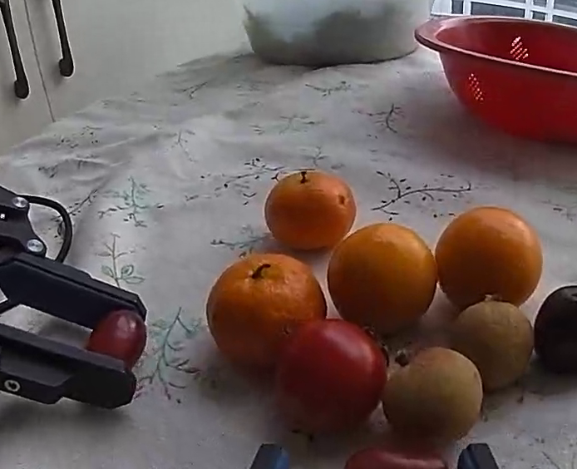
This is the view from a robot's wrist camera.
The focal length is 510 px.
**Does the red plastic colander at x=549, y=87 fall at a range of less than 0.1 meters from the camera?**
no

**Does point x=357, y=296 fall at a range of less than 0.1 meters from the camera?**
no

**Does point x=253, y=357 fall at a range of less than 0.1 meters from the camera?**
no

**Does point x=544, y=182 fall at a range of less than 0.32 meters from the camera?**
yes

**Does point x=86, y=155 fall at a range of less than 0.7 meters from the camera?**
yes

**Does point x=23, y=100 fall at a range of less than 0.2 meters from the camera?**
no

